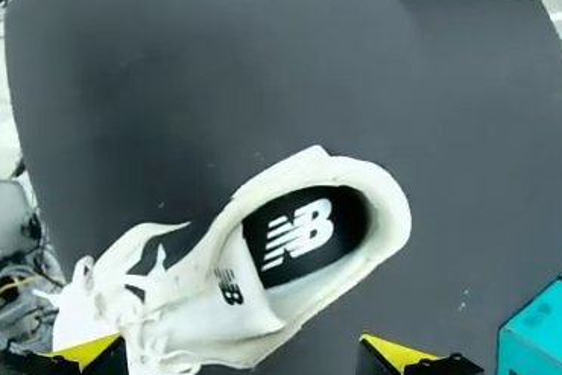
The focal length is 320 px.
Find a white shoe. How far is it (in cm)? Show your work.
Pixel: (196, 295)
Edges: (211, 224), (270, 354)
Size in pixels = √((270 − 211)² + (354 − 224)²) = 143 px
True size ≈ 7.6 cm
Distance from the camera = focal length × true size / size in pixels = 320 × 7.6 / 143 = 17.0 cm
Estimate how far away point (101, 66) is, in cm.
24.0
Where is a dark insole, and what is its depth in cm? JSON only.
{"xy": [310, 226], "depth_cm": 21.6}
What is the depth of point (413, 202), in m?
0.256
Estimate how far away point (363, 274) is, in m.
0.171
